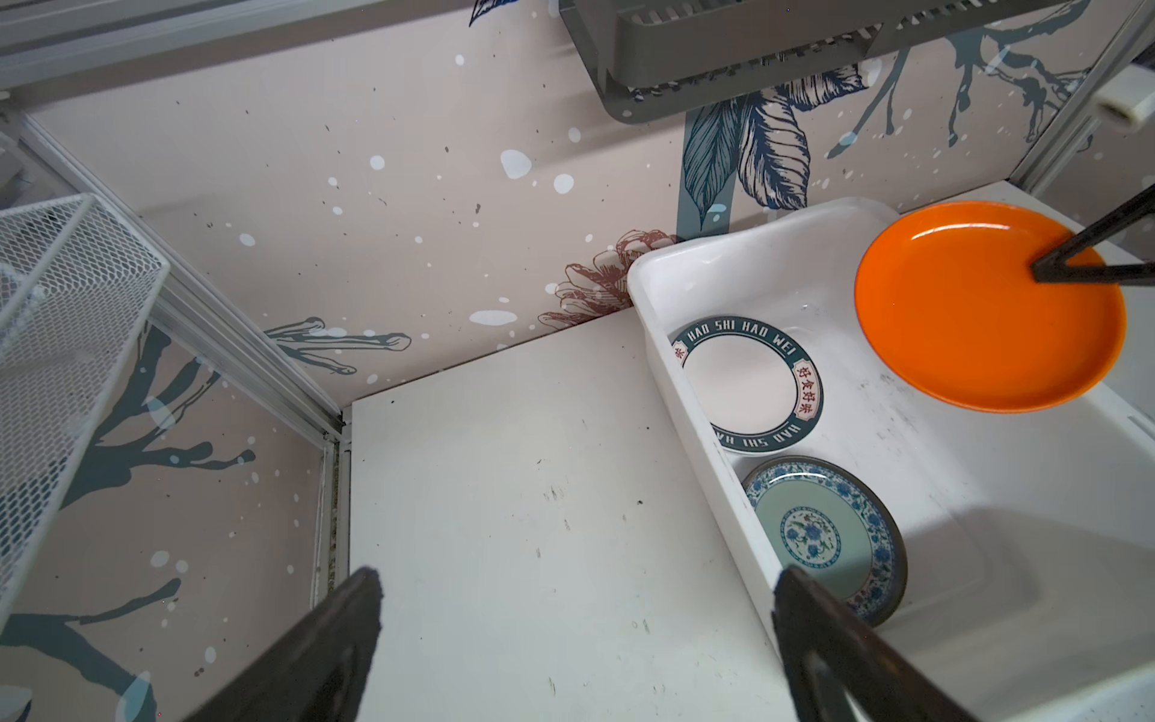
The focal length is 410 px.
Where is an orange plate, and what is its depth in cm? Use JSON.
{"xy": [1004, 344], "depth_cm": 28.8}
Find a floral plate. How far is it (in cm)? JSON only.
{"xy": [828, 524], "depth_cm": 41.0}
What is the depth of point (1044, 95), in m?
0.602
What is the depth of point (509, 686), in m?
0.373
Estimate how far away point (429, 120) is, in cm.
38.0
